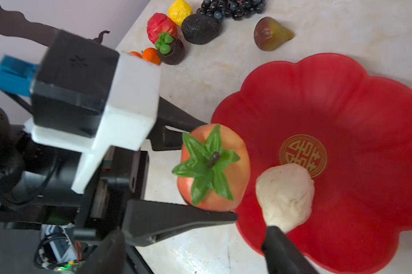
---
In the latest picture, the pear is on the right.
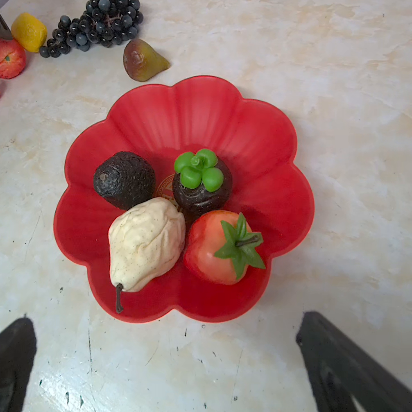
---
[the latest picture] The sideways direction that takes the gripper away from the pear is right.
